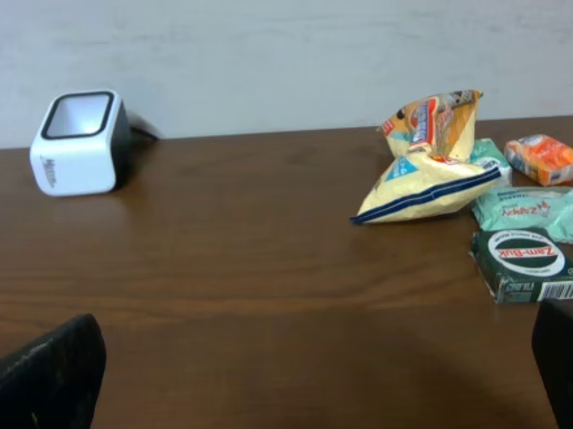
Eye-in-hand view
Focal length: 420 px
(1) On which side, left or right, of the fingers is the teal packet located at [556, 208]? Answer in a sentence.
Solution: The answer is right.
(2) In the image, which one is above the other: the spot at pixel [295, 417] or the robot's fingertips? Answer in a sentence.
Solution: The robot's fingertips appear above the spot at pixel [295, 417] in the image.
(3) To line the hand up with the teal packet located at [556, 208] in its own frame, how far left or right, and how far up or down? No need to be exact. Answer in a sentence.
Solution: In the gripper's own frame, pointing the fingers straight at the teal packet located at [556, 208] calls for a shift of 221 millimeters to the right and 98 millimeters down.
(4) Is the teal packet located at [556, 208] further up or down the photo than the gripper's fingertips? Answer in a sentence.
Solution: In the photo, the teal packet located at [556, 208] appears further up.
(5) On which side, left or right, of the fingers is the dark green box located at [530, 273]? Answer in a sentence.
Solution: The answer is right.
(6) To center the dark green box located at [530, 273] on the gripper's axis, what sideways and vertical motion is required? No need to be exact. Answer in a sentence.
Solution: Go 162 millimeters to the right and 112 millimeters down.
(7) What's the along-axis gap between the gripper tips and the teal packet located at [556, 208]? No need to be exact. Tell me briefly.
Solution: Looks like 267 millimeters.
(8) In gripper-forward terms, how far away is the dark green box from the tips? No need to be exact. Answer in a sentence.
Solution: The dark green box is 187 millimeters ahead.
